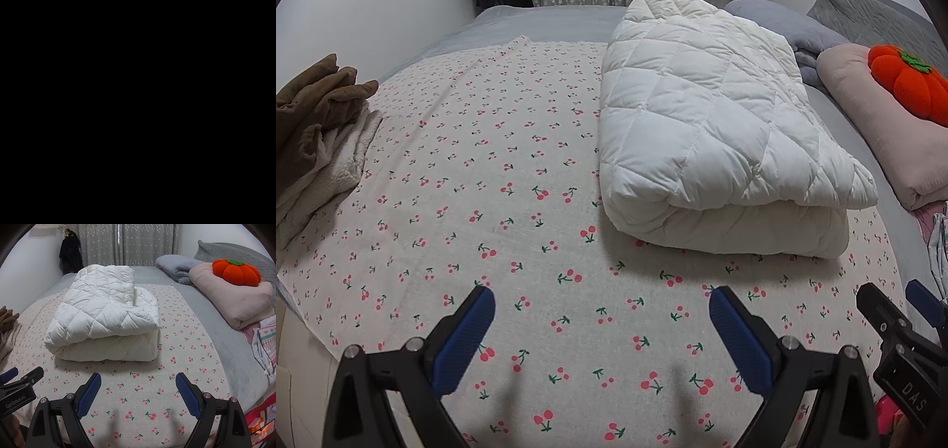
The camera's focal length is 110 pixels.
Tell me the distance between the camera and the grey-blue blanket located at 175,267. ~662 millimeters
Tell me if the white quilted jacket located at 103,317 is nearer to the camera than 380 millimeters. Return a boolean. True
Compared with the spot at 107,322, is the spot at 82,348 closer to the camera? Return a boolean. False
Which is closer: the spot at 177,263, the spot at 124,343? The spot at 124,343
For this image, determine the depth of the spot at 177,390. ~186 millimeters
I need to know: is the spot at 145,337 over 85 millimeters from the camera? Return a boolean. True
depth of the spot at 109,284 ~231 millimeters
